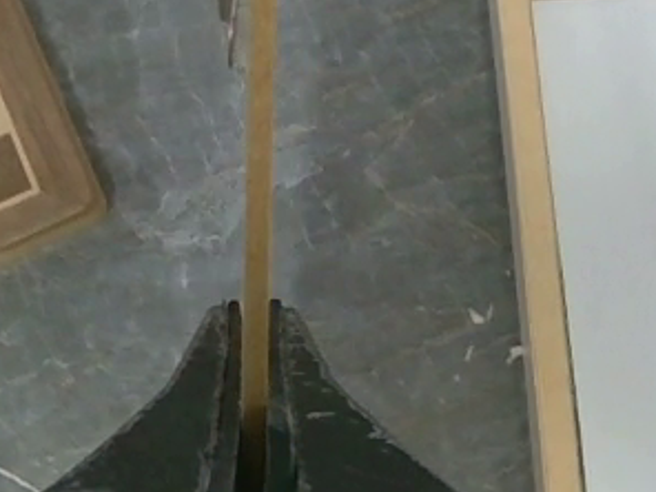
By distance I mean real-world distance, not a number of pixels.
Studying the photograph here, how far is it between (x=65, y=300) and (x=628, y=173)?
283mm

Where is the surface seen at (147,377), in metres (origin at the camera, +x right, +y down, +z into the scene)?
(-0.088, 0.063, 0.462)

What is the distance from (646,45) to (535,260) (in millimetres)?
128

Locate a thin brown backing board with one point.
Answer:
(267, 12)

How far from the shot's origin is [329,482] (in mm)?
83

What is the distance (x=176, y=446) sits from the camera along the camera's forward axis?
0.300 ft

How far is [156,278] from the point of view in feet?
1.540

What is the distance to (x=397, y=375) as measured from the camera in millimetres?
464

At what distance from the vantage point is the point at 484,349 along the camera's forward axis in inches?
18.36

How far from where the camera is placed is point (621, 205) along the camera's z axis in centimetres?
47.6

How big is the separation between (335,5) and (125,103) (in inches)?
4.68

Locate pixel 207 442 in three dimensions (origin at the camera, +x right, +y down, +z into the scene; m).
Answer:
(-0.012, 0.019, 0.093)

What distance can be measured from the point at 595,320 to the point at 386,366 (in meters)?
0.102

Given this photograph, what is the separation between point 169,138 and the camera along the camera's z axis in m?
0.480

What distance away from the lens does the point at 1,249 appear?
447 mm
